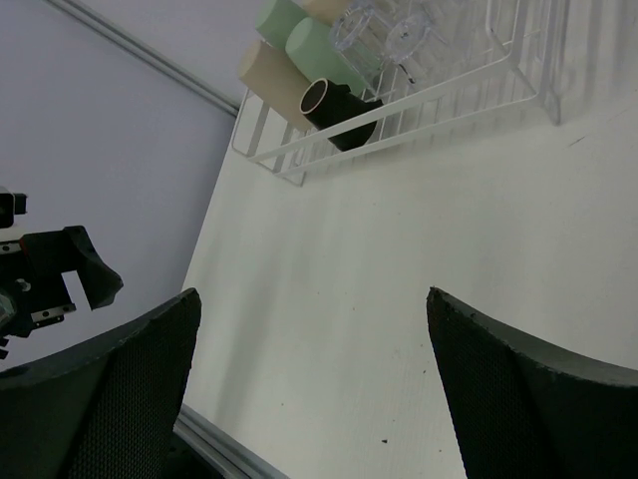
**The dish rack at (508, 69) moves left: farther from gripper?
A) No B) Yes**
A

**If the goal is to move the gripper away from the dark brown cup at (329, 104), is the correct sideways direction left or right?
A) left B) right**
A

